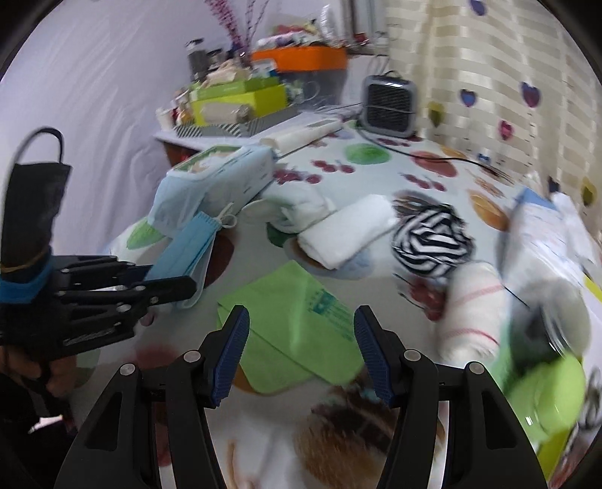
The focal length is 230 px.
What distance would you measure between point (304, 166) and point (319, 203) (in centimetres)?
16.4

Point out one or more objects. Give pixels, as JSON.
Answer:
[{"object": "pale lilac wall", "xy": [94, 94]}]

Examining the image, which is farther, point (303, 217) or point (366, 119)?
point (366, 119)

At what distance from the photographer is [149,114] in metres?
0.710

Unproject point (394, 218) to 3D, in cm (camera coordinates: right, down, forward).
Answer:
(9.2, -3.3, 21.2)

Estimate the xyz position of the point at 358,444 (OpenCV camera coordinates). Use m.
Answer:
(0.036, 0.116, 0.101)

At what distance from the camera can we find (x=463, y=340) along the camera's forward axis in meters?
0.105

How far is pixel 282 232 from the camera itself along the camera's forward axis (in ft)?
0.761

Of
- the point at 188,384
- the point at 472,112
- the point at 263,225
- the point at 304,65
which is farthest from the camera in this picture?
the point at 304,65

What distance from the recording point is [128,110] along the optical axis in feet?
2.065

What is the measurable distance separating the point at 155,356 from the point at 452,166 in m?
0.492

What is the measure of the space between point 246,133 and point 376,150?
11.30 inches

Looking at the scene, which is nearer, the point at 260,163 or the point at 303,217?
the point at 303,217

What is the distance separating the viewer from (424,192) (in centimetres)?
26.9

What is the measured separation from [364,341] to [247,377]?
0.284ft

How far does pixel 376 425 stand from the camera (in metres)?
0.108

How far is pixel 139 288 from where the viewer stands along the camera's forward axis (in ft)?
0.403

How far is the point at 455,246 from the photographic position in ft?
0.546
